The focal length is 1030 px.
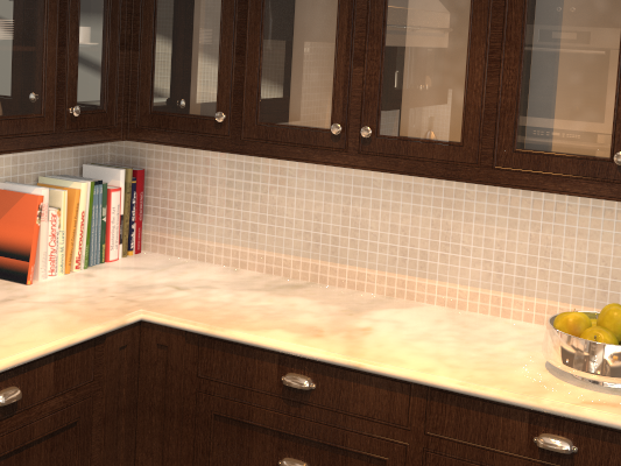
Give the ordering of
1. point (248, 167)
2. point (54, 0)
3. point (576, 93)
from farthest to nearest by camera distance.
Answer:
1. point (248, 167)
2. point (54, 0)
3. point (576, 93)

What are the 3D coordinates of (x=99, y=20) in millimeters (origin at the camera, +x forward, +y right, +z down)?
(3065, -642, -646)

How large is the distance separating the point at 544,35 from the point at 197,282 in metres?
1.33

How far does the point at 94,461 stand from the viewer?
2864 mm

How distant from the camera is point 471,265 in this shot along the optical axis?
3116mm

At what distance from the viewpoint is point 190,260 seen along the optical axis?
357cm

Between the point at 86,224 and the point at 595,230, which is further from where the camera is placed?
the point at 86,224

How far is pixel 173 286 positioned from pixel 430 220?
819mm

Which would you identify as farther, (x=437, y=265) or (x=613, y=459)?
(x=437, y=265)

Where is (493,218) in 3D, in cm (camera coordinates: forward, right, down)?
(306, 54, -5)

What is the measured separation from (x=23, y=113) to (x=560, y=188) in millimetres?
1469

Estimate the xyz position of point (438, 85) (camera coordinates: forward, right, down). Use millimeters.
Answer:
(2766, 345, -398)

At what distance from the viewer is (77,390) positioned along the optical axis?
2747 millimetres

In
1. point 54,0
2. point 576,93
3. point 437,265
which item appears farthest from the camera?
point 437,265

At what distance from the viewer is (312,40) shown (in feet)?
9.57

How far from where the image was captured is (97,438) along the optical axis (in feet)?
9.38

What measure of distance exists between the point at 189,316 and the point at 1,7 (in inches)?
39.0

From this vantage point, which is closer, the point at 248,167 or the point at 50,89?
the point at 50,89

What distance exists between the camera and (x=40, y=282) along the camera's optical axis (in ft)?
10.3

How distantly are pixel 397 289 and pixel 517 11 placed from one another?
0.99 meters

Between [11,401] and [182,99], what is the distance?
1.10 metres

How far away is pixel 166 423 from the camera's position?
9.69 ft

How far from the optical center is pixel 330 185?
3291 millimetres
